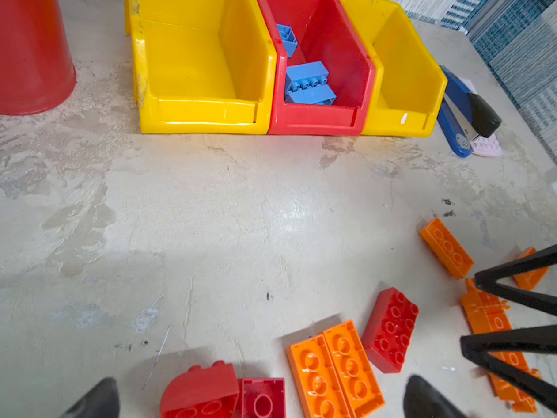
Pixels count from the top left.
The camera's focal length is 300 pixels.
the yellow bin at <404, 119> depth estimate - 38.3 cm.
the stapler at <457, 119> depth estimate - 48.4 cm.
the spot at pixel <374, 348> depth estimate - 25.1 cm.
